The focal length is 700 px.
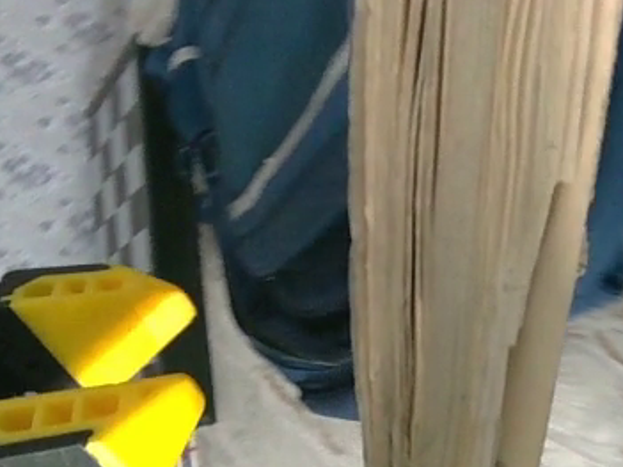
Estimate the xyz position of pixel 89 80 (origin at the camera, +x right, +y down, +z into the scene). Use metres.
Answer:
(-0.251, -0.174, 0.860)

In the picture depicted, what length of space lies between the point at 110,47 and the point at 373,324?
34.61 inches

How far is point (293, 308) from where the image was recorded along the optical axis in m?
0.38

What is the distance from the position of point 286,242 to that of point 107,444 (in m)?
0.18

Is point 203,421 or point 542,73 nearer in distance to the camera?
point 542,73

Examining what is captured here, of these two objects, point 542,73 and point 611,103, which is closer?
point 542,73

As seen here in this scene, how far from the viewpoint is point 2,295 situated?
0.28 metres

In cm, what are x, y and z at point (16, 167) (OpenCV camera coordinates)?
(-31.3, -6.8, 80.7)

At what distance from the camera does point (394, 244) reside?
6.1 centimetres

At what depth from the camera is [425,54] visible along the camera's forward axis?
0.06 meters

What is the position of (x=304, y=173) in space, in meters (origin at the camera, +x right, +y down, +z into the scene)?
(-0.003, -0.030, 0.359)

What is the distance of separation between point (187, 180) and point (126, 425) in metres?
0.46

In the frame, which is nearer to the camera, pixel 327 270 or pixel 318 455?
pixel 327 270

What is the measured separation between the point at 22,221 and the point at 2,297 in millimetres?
563

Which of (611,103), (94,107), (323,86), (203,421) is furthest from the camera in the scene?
(94,107)

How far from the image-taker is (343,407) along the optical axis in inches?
13.02

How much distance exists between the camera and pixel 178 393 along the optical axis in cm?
22.7

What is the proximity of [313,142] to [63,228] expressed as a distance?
544 mm

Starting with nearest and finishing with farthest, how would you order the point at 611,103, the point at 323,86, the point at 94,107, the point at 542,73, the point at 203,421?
the point at 542,73 < the point at 611,103 < the point at 323,86 < the point at 203,421 < the point at 94,107

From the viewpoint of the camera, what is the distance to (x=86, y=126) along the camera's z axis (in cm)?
85.0

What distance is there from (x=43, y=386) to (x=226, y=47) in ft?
0.82

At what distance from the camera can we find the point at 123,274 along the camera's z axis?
284mm

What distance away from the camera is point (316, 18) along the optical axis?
0.37 meters
